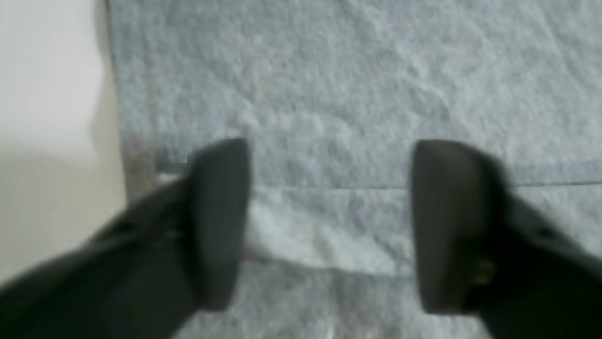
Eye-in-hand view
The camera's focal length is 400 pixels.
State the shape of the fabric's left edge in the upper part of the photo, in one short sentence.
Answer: It is a nearly straight line.
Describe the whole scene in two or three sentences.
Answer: A mottled grey piece of fabric covers most of the view, with a pale surface visible along the left side. Two dark, blurry gripper fingers reach in from the bottom left and bottom right. Between them, a strip-like fold or seam runs across the cloth.
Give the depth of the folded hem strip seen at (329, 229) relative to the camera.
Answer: The folded hem strip seen at (329, 229) sits about 18.6 cm away.
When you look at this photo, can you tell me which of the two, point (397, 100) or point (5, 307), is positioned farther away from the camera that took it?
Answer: The more distant is point (397, 100).
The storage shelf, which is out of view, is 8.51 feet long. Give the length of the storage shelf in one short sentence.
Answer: The storage shelf is 8.51 feet long.
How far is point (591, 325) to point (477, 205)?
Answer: That's roughly 3.0 cm.
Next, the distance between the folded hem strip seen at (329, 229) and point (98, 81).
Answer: Looks like 12.8 cm.
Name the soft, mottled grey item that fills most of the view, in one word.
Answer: Fabric
